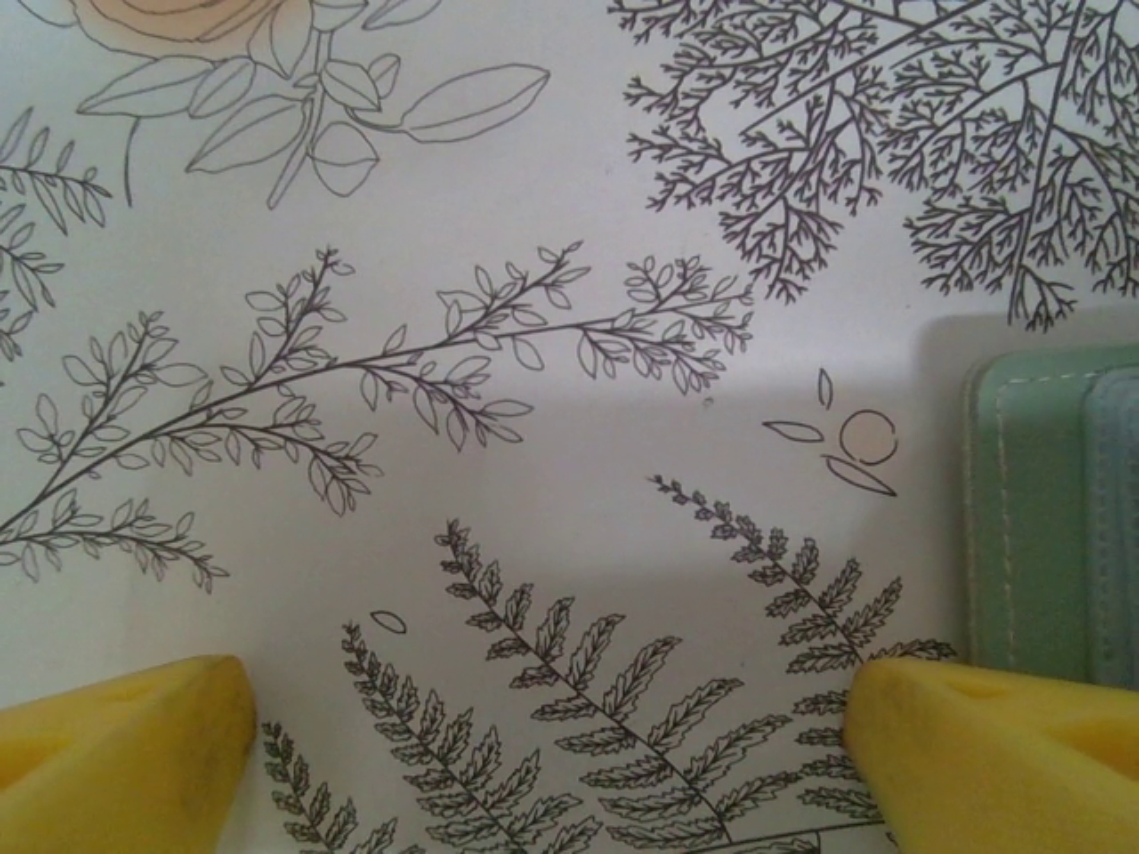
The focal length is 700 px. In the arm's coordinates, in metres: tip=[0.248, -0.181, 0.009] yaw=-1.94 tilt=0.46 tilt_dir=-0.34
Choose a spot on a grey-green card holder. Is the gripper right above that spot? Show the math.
Grey-green card holder: at (1052, 516)
Spot straight below the gripper: (588, 681)
Offset right in the picture ≈ 0.055 m
Offset up in the picture ≈ 0.024 m
Picture right, in the arm's axes = (cos(yaw), sin(yaw)) = (cos(-1.94), sin(-1.94)) = (-0.361, -0.933)
Picture up, in the arm's axes = (-sin(yaw), cos(yaw)) = (0.933, -0.361)
Move = offset right × picture right + offset up × picture up = 0.055 × (-0.361, -0.933) + 0.024 × (0.933, -0.361) = (0.003, -0.060) m
Target = tip + move = (0.248, -0.181) + (0.003, -0.060) = (0.251, -0.241) m
Distance to move = √(0.003² + (-0.060)²) = 0.060 m
Lined up (within 0.02 m)? 0.060 ≥ 0.02, so no
